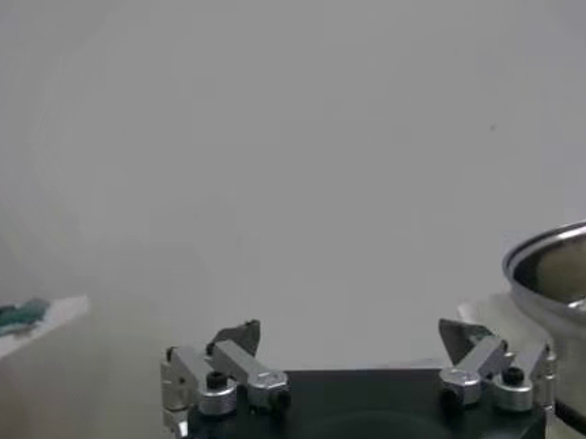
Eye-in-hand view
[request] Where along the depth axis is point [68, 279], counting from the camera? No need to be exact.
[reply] Roughly 70 centimetres from the viewpoint.
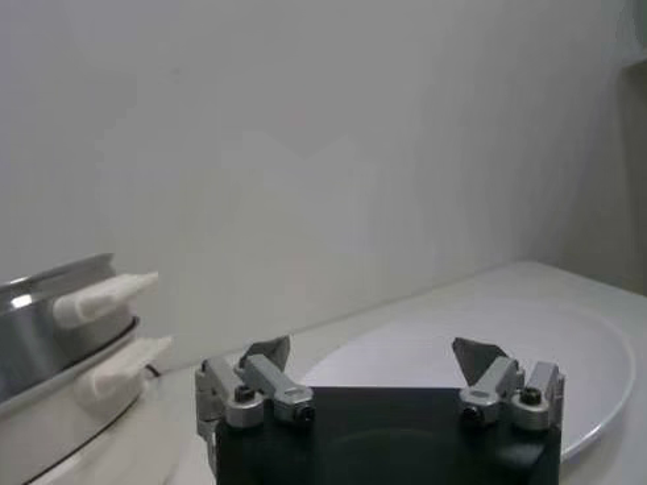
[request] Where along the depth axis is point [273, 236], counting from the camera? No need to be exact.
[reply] Roughly 72 centimetres from the viewpoint.
